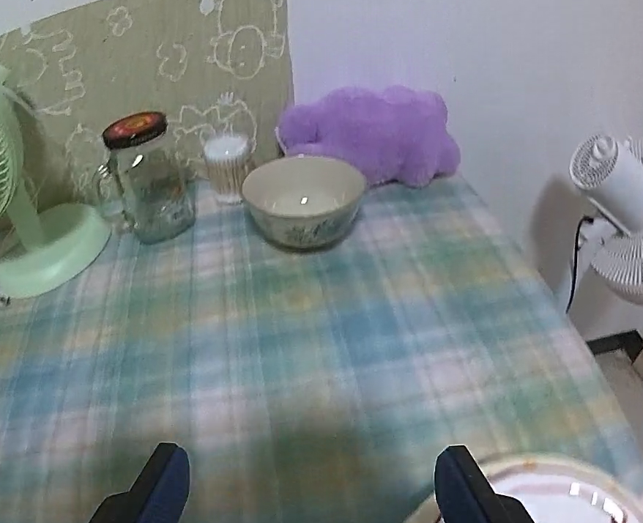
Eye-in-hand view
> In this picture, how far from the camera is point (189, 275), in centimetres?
~46.0 centimetres
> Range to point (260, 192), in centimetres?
~47.3 centimetres
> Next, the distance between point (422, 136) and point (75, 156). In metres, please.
~0.457 metres
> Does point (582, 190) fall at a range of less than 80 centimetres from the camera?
yes
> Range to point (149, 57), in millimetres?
~492 millimetres
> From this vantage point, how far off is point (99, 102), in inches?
~20.1 inches
